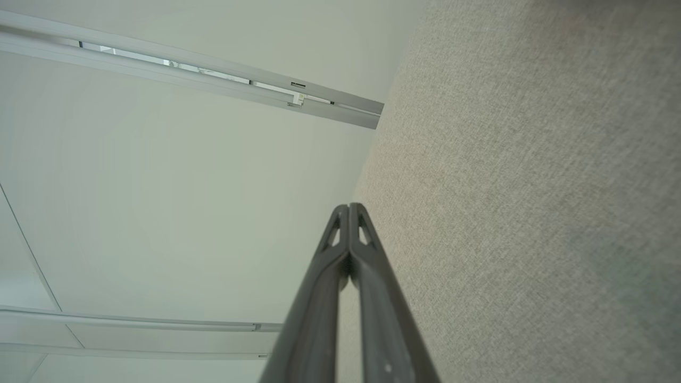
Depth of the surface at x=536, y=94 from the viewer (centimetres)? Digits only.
15.0
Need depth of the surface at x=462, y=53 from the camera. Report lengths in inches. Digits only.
8.8
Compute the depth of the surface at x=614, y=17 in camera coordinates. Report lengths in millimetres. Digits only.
117
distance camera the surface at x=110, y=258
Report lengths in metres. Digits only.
0.804
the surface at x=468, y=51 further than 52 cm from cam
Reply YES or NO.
NO
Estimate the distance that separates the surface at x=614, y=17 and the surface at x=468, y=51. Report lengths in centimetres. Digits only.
10.8
